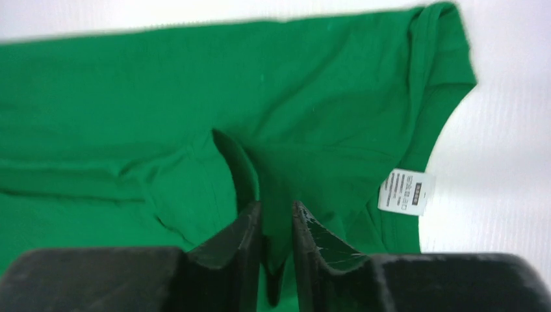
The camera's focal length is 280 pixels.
Q: Depth estimate for the surface at (225, 87), please.
a: 9.8 centimeters b: 21.5 centimeters
A: b
Q: Distance between the surface at (225, 87) and the surface at (282, 21) please
a: 10.1 centimeters b: 6.3 centimeters
A: b
Q: Determine whether the surface at (138, 99) is positioned at a distance of less than 12 centimeters from the camera.
a: Yes b: No
A: b
Q: What's the z-distance of the surface at (399, 213) from the camera?
a: 33.3 centimeters b: 7.5 centimeters c: 12.3 centimeters d: 20.2 centimeters
A: d
